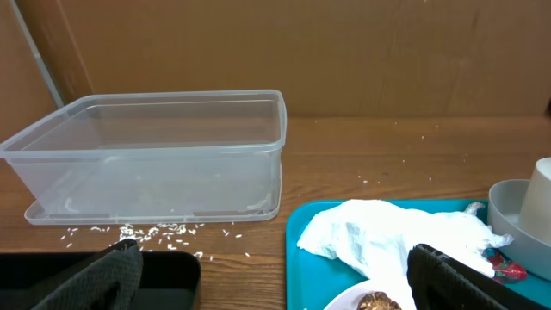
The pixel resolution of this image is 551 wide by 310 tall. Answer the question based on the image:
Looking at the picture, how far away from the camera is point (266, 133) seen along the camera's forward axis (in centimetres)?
46.1

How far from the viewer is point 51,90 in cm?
62.4

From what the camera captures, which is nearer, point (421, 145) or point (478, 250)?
point (478, 250)

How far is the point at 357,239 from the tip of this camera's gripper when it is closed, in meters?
0.194

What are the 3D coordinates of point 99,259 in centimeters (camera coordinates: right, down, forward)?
(-4.8, 2.8, 7.5)

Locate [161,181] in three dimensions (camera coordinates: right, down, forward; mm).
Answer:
(-130, 28, 314)

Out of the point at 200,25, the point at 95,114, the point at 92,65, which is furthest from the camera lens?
the point at 92,65

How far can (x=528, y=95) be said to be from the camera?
0.565 m

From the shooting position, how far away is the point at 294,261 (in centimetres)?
28.2

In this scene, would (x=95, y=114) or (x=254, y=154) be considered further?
(x=95, y=114)

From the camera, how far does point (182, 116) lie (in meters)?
0.450

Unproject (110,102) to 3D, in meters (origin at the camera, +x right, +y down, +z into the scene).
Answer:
(-0.262, -0.084, 0.437)

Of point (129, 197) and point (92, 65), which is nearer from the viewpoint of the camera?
point (129, 197)

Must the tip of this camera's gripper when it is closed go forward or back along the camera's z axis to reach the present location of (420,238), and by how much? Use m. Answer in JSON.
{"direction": "forward", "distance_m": 0.150}

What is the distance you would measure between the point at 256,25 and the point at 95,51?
338mm

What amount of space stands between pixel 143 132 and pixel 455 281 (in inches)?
19.09

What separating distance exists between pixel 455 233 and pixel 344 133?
30.6 centimetres

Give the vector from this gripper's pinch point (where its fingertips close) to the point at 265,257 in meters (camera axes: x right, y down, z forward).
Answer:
(-0.011, 0.073, 0.198)

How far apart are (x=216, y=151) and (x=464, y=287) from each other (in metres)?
0.250

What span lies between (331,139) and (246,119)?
0.546 ft

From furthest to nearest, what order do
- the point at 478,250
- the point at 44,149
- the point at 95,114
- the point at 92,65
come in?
1. the point at 92,65
2. the point at 95,114
3. the point at 44,149
4. the point at 478,250

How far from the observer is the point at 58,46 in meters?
0.571

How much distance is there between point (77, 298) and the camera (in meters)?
0.066

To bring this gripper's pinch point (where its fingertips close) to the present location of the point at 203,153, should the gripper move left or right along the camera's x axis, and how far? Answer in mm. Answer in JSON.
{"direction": "left", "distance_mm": 75}

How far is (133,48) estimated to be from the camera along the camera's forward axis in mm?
564

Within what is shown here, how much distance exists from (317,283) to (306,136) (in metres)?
0.312

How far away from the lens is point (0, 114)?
0.519 metres
